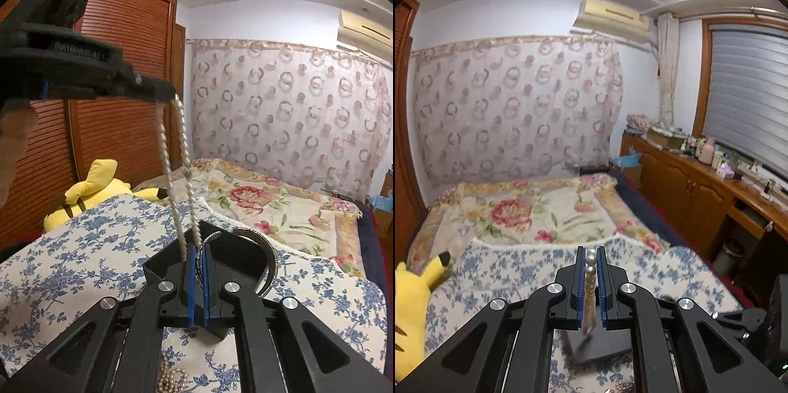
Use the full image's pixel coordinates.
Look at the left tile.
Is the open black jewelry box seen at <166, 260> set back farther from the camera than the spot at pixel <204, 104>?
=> no
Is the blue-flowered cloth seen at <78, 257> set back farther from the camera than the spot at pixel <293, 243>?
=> no
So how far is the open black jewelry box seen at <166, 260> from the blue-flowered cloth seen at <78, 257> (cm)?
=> Approximately 18 cm.
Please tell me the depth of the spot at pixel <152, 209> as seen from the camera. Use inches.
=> It's about 17 in away.
